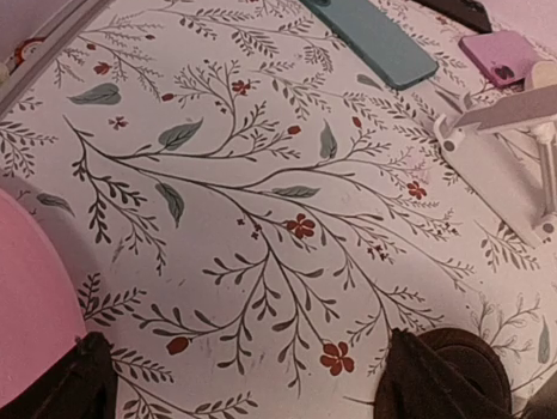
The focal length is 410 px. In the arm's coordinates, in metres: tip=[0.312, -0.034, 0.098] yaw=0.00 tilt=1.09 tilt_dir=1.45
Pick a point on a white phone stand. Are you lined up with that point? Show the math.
White phone stand: pixel (525, 200)
Going straight down, the gripper lands at: (207, 380)
Error right in the picture ≈ 0.243 m
Error up in the picture ≈ 0.115 m
Picture right, in the arm's axes = (cos(yaw), sin(yaw)) = (cos(0.00), sin(0.00)) = (1.000, 0.000)
Picture up, in the arm's axes = (-sin(yaw), cos(yaw)) = (0.000, 1.000)
Move = error right × picture right + error up × picture up = 0.243 × (1.000, 0.000) + 0.115 × (0.000, 1.000) = (0.243, 0.115) m
Goal = tip + move = (0.312, -0.034) + (0.243, 0.115) = (0.555, 0.081) m
Distance to move = √(0.243² + 0.115²) = 0.269 m
Lined up (within 0.02 m)? 0.269 ≥ 0.02, so no
